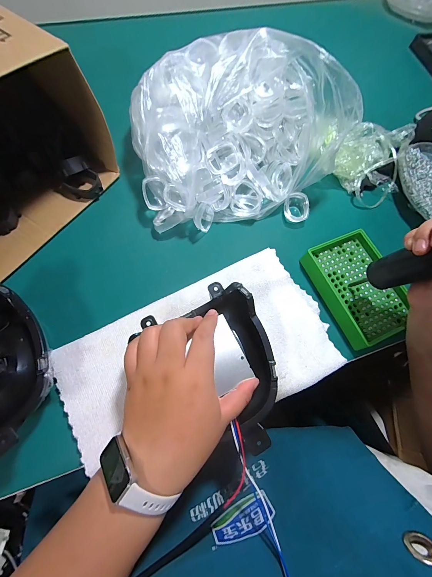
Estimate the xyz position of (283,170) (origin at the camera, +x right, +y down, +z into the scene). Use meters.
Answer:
(0.098, -0.172, 0.383)

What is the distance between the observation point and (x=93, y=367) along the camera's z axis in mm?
287

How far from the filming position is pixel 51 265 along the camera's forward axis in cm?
33.9

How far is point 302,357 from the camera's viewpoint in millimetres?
299

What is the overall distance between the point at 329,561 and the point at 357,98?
43.5 centimetres

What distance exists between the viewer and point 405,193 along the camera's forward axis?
1.285ft

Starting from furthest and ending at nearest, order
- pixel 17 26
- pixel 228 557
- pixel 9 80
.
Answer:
pixel 9 80
pixel 17 26
pixel 228 557

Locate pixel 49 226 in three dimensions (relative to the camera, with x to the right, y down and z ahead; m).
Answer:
(-0.225, -0.083, 0.354)

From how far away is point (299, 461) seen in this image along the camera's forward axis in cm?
27.2

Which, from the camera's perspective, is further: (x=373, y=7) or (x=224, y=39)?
(x=373, y=7)

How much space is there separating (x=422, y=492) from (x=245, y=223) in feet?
1.128

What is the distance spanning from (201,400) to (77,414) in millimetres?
154

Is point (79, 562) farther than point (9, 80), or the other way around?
point (9, 80)

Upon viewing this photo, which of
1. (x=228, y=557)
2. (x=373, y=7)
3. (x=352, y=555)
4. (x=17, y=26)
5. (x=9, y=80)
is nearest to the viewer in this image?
(x=352, y=555)

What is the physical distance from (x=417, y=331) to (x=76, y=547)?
35.1 centimetres

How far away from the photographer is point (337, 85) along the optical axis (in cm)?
29.4

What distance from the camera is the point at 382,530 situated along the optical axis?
0.193 meters

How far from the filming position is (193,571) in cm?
21.2

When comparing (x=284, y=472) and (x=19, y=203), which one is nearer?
(x=284, y=472)

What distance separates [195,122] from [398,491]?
1.369 ft

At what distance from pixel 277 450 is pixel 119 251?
0.312 meters

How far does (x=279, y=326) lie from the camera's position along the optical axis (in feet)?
1.041

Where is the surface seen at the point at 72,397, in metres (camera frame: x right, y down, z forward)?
(-0.151, 0.115, 0.276)
